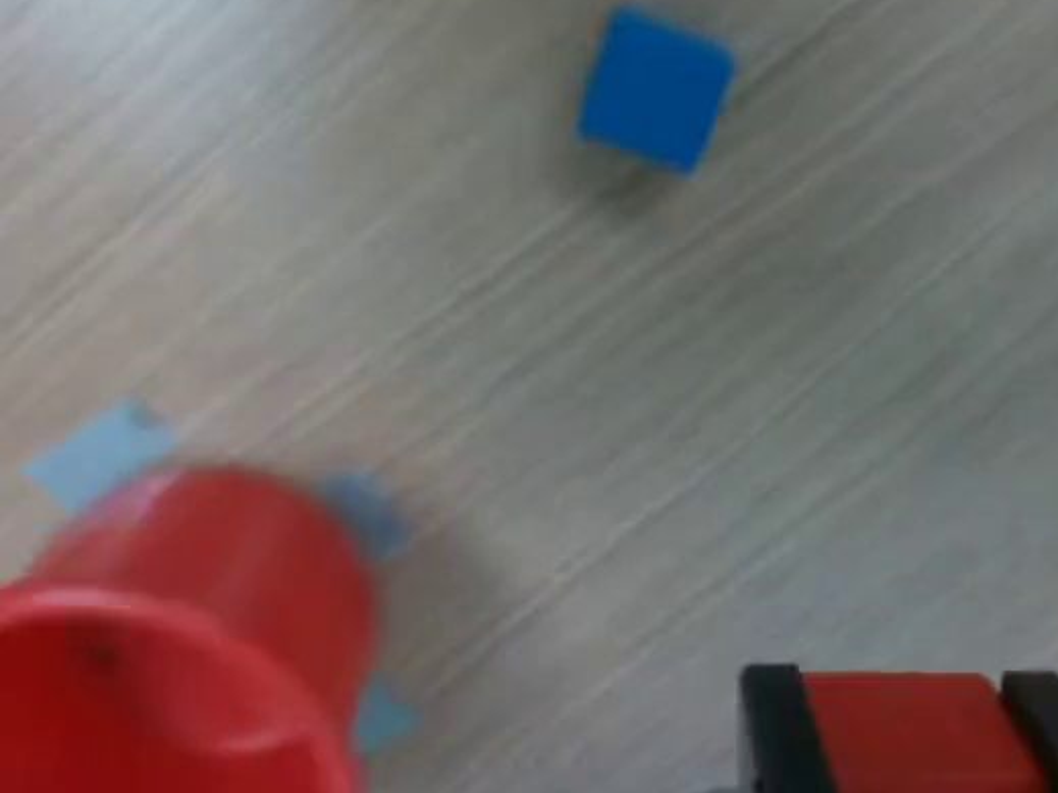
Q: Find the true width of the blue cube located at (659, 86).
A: Around 2.6 centimeters, I'd say.
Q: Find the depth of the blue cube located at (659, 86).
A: 24.8 centimeters, roughly.
